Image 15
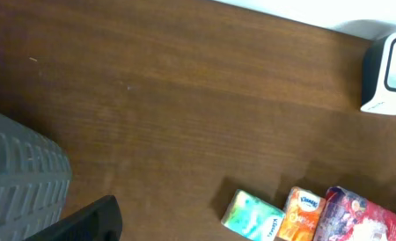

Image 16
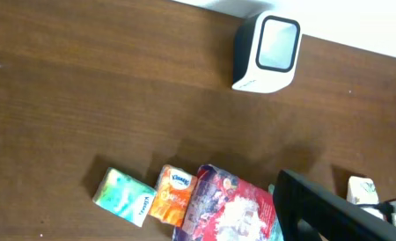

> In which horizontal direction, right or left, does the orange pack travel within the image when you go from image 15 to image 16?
left
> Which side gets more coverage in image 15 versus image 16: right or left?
left
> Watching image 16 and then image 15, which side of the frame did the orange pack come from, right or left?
left
